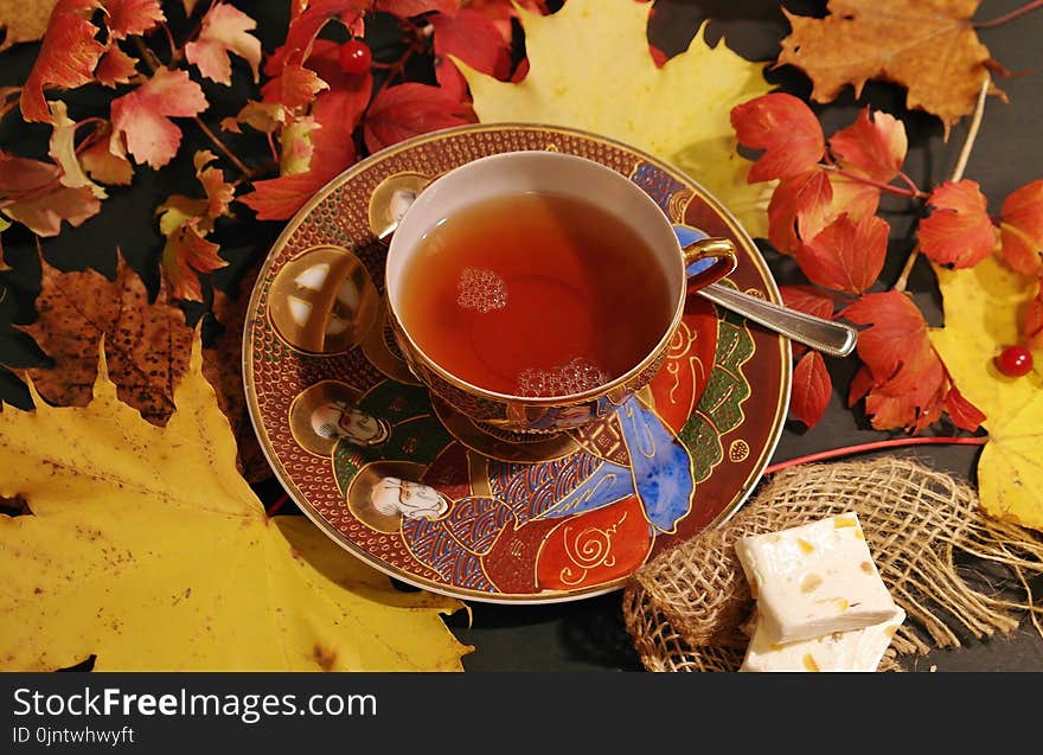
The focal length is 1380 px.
<question>Estimate the distance between the camera and the teacup. [meters] Return JSON.</question>
<answer>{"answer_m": 0.39}</answer>
<question>Estimate the distance between the camera and the saucer at (x=480, y=471). [meters] Return JSON.</question>
<answer>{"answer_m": 0.37}</answer>
<question>Estimate the distance between the camera and the white candy piece at (x=824, y=650). [meters] Return JSON.</question>
<answer>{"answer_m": 0.36}</answer>
<question>Estimate the distance between the camera and the silver spoon. [meters] Return JSON.</question>
<answer>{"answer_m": 0.38}</answer>
<question>Estimate the teacup's real width, not how big it looks in the image. [meters] Return JSON.</question>
<answer>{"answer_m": 0.10}</answer>
<question>The saucer at (x=480, y=471) — how wide is it in reality, in meters? Return JSON.</question>
<answer>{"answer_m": 0.14}</answer>
